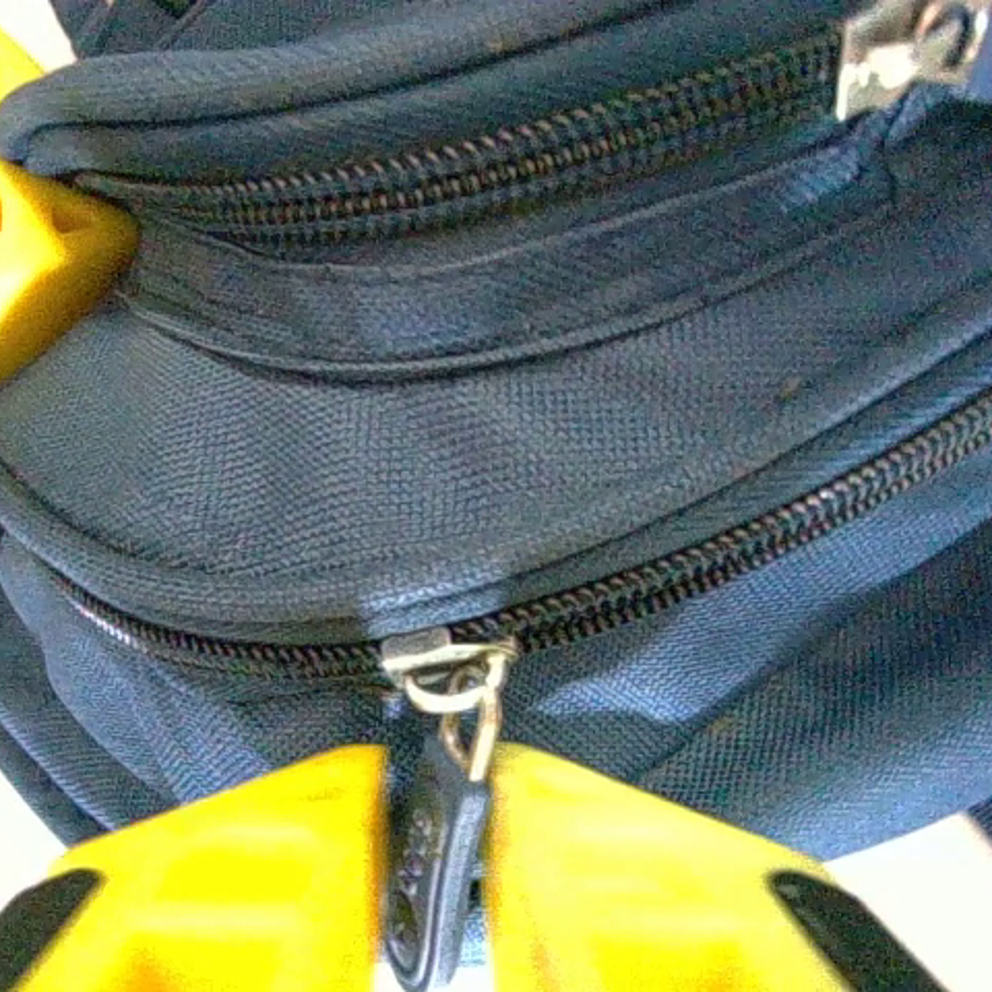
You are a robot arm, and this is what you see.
<question>From what you can see on screen, is the backpack at pixel (631, 342) up or down from the zipper at pixel (596, 608)?
1) down
2) up</question>
<answer>2) up</answer>
<question>Would the fingertips stop short of the backpack at pixel (631, 342) with the gripper advancing 40 mm?
1) No
2) Yes</question>
<answer>1) No</answer>
<question>Which way in the frame, right or left, does the backpack at pixel (631, 342) need to be nudged to align with the gripper?
1) left
2) right</question>
<answer>1) left</answer>
<question>Which sideways direction should the gripper take to line up with the zipper at pixel (596, 608)?
1) left
2) right</question>
<answer>2) right</answer>
